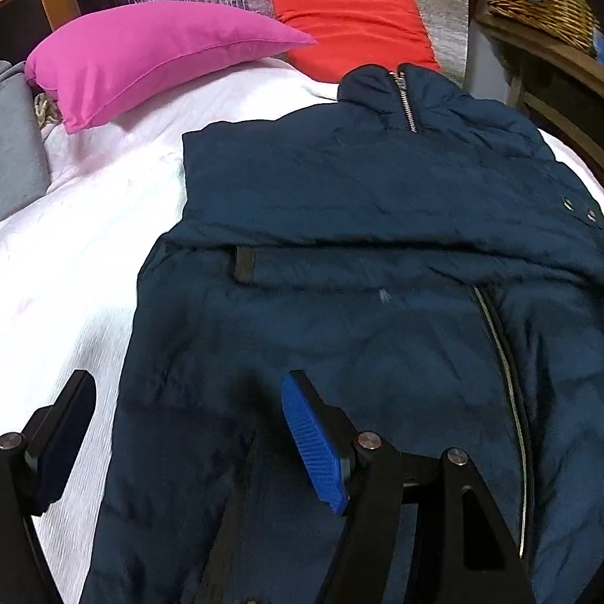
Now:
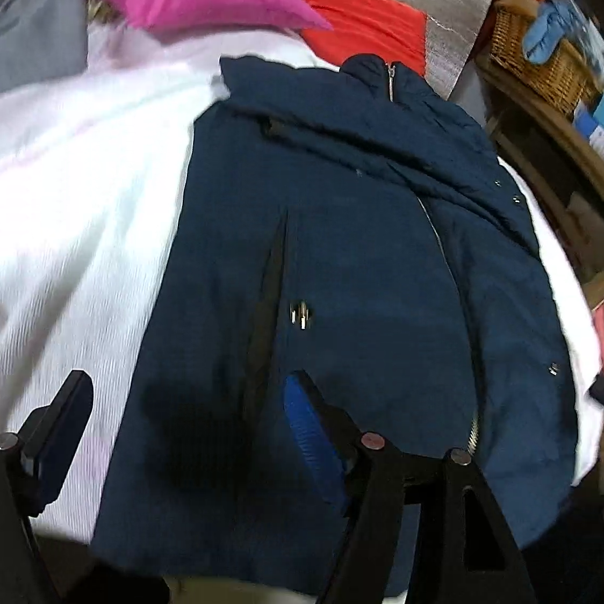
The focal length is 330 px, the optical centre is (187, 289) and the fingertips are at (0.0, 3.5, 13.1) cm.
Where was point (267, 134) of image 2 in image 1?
[235, 277]
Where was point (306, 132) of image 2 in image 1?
[293, 256]
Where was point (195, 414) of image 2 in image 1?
out of view
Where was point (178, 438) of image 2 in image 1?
out of view
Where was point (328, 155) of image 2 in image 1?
[329, 287]
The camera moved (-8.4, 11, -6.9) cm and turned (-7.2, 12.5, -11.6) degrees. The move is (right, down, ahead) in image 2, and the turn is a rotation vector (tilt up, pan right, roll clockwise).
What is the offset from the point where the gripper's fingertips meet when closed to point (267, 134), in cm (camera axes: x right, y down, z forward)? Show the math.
In image 1: (235, 277)
Lens distortion: too large to triangulate
Depth ~ 27.6 cm
Right of the camera ~ 7.5 cm
Down from the camera ~ -14.5 cm
Offset = (right, down, depth) - fingertips = (7.5, -14.5, 27.6) - (0.0, 3.5, 13.1) = (7.5, -18.0, 14.5) cm
Is that point where the fingertips would close? no
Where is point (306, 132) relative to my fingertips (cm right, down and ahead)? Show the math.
In image 1: (293, 256)
Lens distortion: too large to triangulate
Depth ~ 27.0 cm
Right of the camera ~ 11.2 cm
Down from the camera ~ -14.7 cm
Offset = (right, down, depth) - fingertips = (11.2, -14.7, 27.0) - (0.0, 3.5, 13.1) = (11.2, -18.2, 13.9) cm
Is that point where the fingertips would close? no
